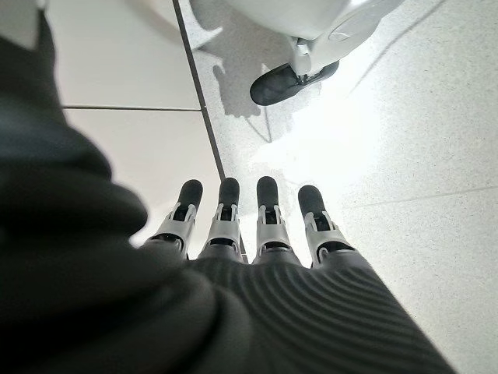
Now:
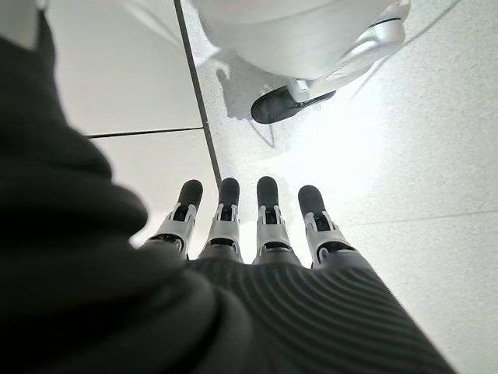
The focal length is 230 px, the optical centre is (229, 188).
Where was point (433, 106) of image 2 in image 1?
[438, 79]
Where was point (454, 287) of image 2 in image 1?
[462, 265]
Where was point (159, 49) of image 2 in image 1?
[153, 27]
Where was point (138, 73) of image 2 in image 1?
[132, 50]
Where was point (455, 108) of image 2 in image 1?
[460, 81]
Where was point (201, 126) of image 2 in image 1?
[199, 109]
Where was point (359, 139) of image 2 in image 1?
[363, 117]
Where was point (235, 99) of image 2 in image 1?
[233, 81]
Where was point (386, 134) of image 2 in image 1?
[390, 110]
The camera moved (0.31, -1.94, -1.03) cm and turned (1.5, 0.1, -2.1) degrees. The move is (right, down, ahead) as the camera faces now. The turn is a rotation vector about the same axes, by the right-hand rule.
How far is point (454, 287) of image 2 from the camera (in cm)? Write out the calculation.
Same point in image 1: (462, 265)
Lens distortion: too large to triangulate
Depth by eye: about 50.0 cm
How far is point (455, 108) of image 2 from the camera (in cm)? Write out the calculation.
Same point in image 1: (460, 81)
Lens distortion: too large to triangulate
Depth by eye: about 42.5 cm
